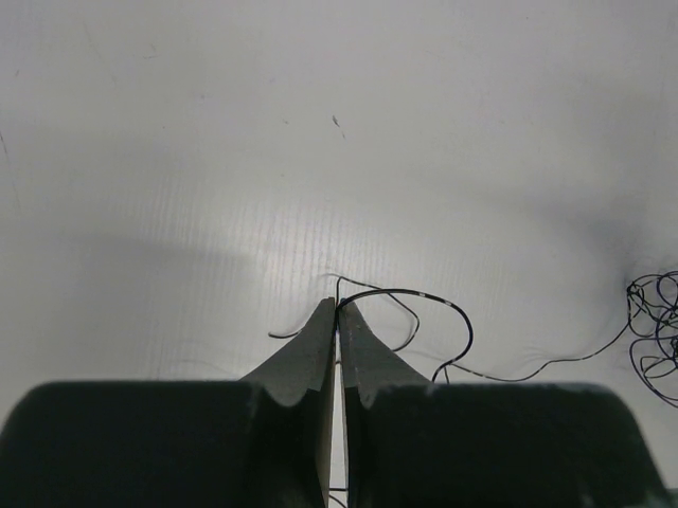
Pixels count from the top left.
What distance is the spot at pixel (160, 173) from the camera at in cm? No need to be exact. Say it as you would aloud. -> twenty-four centimetres
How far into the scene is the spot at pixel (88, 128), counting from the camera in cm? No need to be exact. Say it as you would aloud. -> twenty-three centimetres
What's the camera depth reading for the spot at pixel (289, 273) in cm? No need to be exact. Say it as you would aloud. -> twenty-seven centimetres
